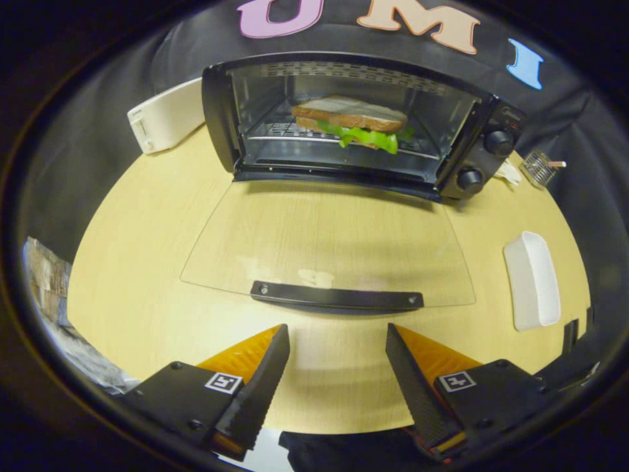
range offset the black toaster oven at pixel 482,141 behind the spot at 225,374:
3.5 in
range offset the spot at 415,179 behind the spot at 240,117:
1.6 in
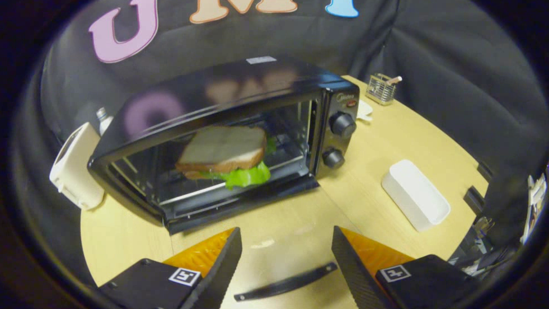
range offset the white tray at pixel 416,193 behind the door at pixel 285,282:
1.9 in
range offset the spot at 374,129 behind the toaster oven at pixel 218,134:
6.9 in
